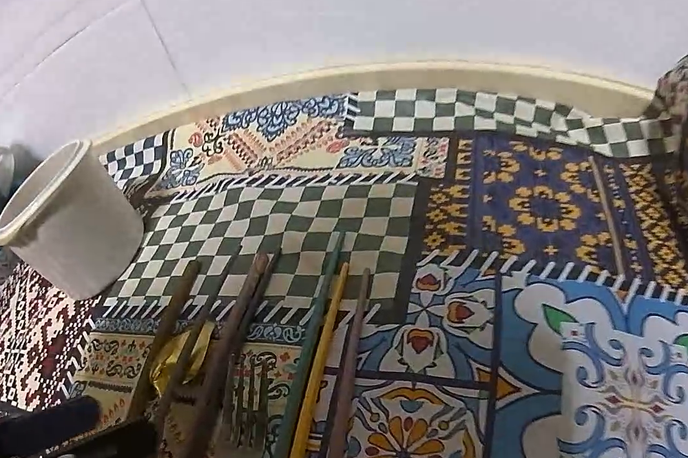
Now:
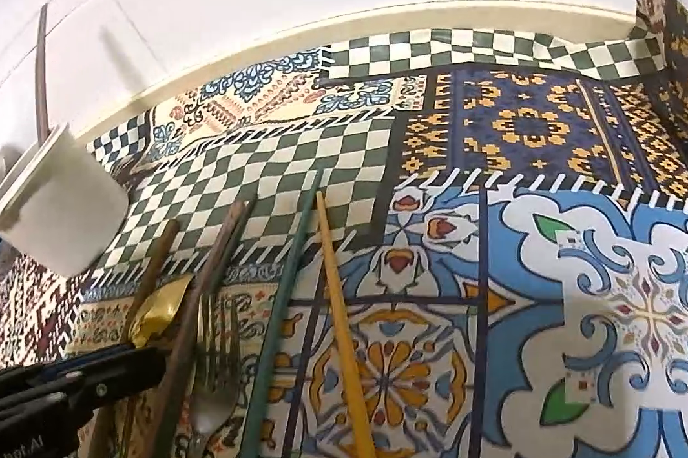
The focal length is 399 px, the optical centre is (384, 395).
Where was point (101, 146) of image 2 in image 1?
[114, 160]
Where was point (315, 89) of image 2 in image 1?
[339, 139]
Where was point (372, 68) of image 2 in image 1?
[396, 123]
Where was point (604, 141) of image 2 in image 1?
[610, 228]
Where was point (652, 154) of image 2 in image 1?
[652, 242]
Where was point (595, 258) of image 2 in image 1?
[594, 351]
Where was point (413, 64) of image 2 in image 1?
[436, 124]
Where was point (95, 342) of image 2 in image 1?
[109, 375]
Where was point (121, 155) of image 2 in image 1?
[134, 174]
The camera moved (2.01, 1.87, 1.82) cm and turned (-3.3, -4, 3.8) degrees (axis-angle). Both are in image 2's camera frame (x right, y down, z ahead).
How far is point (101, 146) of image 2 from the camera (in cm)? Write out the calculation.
In image 1: (114, 160)
Lens distortion: too large to triangulate
Depth ≈ 27.2 cm
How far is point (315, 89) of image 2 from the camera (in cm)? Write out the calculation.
In image 1: (339, 139)
Lens distortion: too large to triangulate
Depth ≈ 22.1 cm
